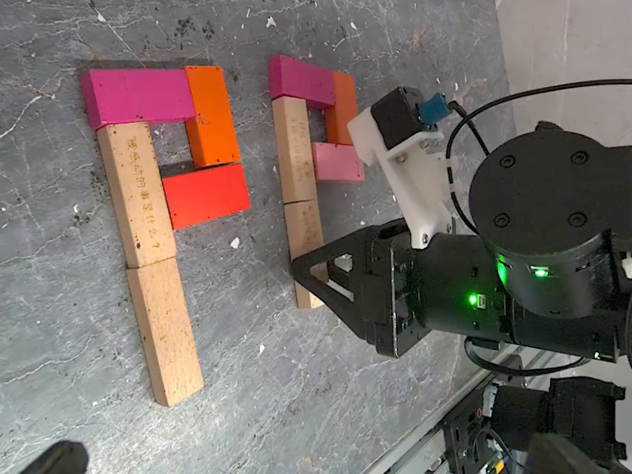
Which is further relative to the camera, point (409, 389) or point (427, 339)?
point (427, 339)

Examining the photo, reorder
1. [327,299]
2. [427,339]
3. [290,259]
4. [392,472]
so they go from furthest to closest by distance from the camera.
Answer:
[427,339] → [392,472] → [290,259] → [327,299]

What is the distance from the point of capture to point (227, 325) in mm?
309

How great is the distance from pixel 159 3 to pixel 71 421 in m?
0.229

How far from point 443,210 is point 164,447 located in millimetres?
210

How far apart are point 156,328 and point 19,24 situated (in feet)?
0.531

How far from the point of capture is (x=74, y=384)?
0.240 m

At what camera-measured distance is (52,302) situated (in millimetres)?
234

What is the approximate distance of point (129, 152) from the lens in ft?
0.826

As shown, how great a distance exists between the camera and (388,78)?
0.471m

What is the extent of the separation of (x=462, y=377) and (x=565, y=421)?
0.336 ft

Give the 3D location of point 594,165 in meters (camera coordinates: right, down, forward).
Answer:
(0.106, -0.026, 0.179)

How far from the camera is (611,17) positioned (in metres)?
0.670

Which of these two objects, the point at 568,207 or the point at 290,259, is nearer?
the point at 568,207

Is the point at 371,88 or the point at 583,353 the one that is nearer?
the point at 583,353

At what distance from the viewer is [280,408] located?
0.336 m

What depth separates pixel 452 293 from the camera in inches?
10.57

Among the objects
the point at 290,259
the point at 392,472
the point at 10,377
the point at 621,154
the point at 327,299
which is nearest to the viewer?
the point at 621,154

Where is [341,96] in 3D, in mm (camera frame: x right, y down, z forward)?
(21, -112, 389)

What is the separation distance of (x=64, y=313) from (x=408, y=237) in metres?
0.190

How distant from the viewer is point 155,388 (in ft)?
0.872

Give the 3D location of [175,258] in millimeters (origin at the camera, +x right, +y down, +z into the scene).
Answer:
(-80, 10, 267)

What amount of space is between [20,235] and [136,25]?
0.132 m
